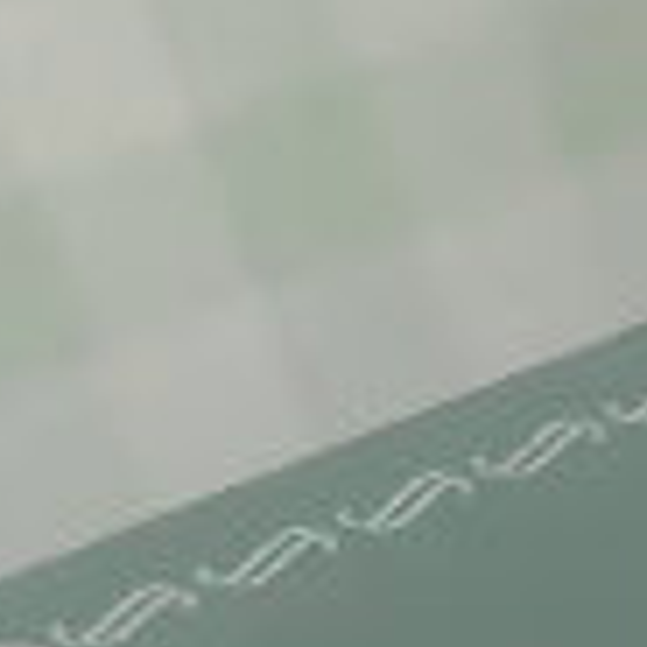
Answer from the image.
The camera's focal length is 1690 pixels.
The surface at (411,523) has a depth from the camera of 39 cm.
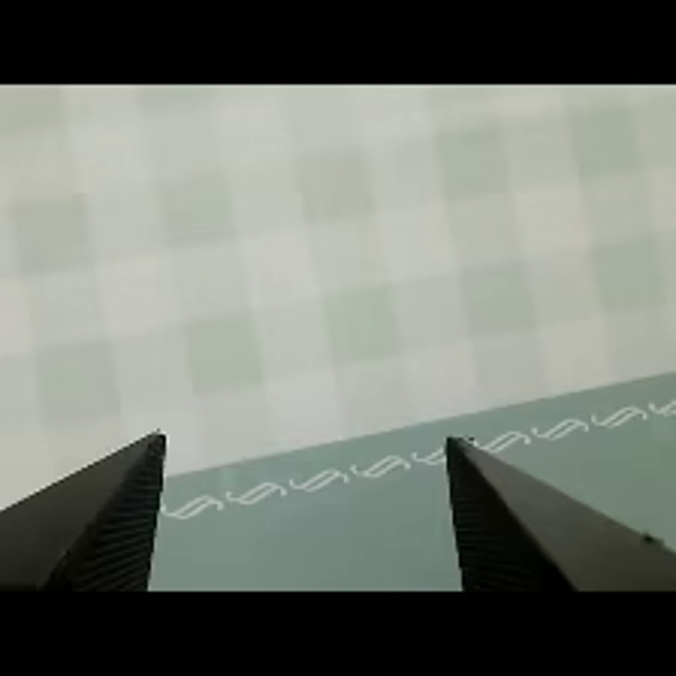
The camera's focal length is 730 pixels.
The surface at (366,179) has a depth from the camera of 41 cm.
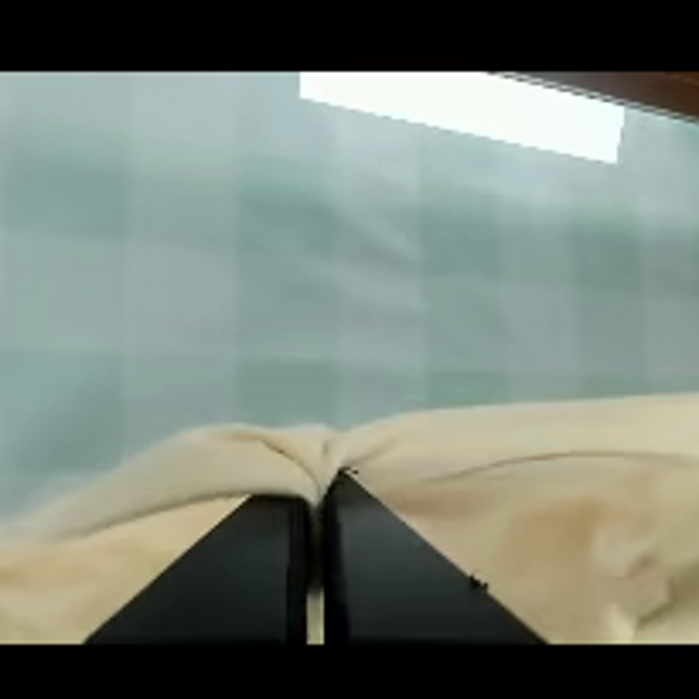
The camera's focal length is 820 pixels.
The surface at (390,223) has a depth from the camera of 33 cm.
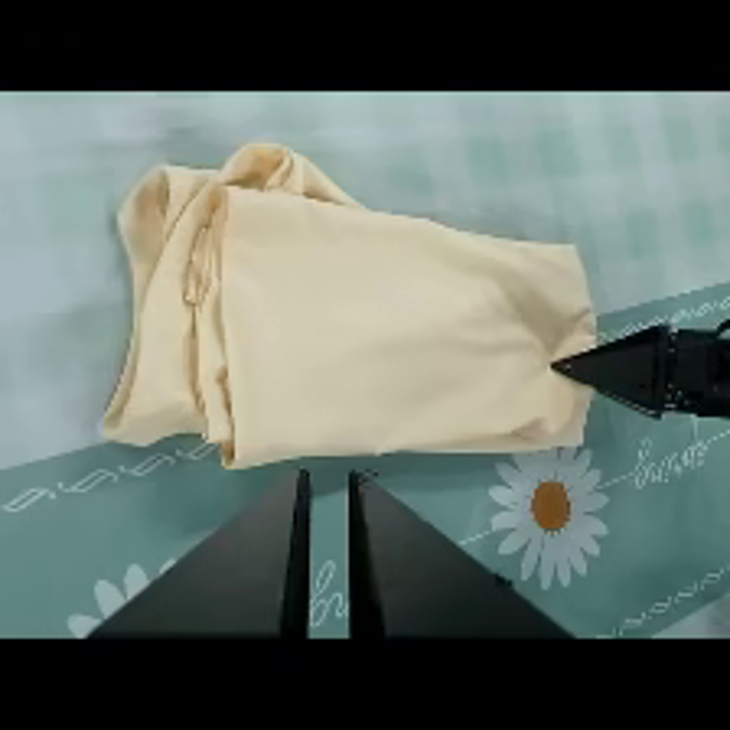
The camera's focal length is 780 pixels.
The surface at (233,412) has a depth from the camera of 45 cm.
